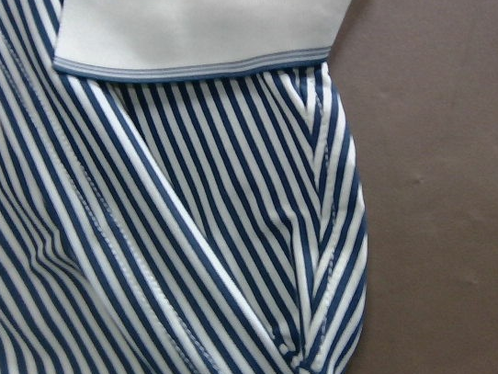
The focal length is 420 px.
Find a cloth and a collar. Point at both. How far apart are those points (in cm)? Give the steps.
Cloth: at (173, 214), depth ≈ 17.0 cm
Collar: at (248, 24), depth ≈ 17.4 cm
Gap in the image plane ≈ 8.3 cm
Depth gap = 17.4 - 17.0 = 0.4 cm
Total distance = √(gap in the image plane² + depth gap²) = √(8.3² + 0.4²) = 8.3 cm
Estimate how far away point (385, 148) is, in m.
0.165
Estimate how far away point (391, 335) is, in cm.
15.7
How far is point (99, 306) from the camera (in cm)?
17.2
